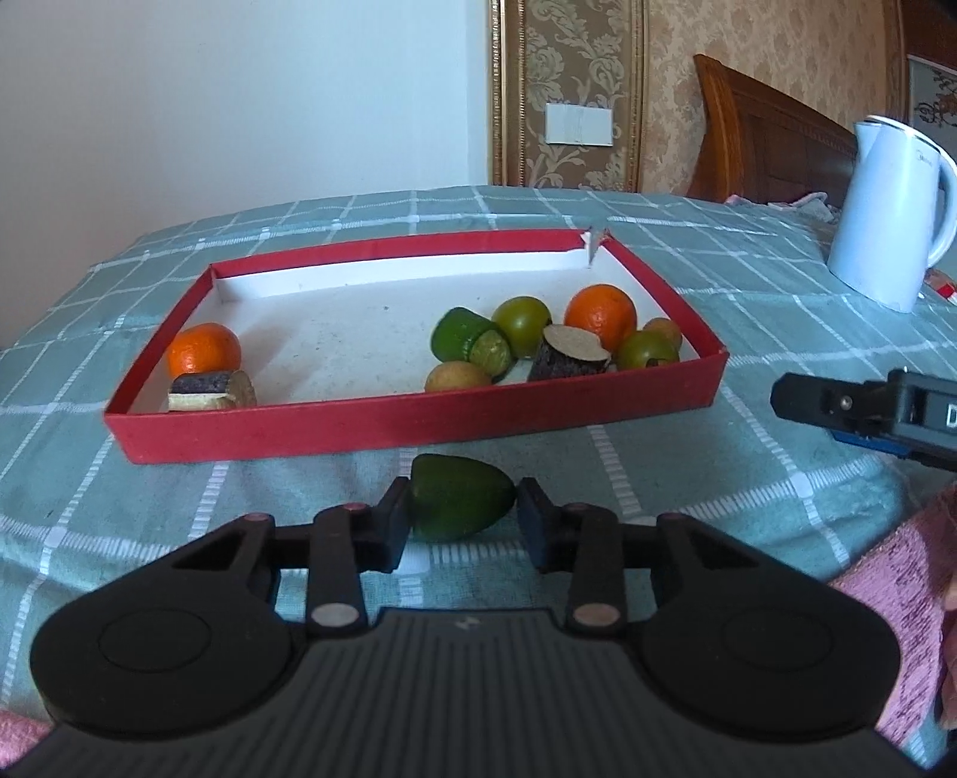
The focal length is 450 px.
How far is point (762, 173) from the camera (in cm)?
100.0
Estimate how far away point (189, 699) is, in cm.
3.6
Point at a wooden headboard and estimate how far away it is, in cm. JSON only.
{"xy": [769, 147], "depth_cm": 98.0}
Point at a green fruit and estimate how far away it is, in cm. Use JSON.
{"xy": [460, 495], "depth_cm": 13.7}
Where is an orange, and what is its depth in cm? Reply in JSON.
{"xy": [599, 309], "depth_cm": 22.4}
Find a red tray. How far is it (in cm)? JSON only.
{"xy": [334, 325], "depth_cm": 28.0}
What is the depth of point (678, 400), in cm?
20.6
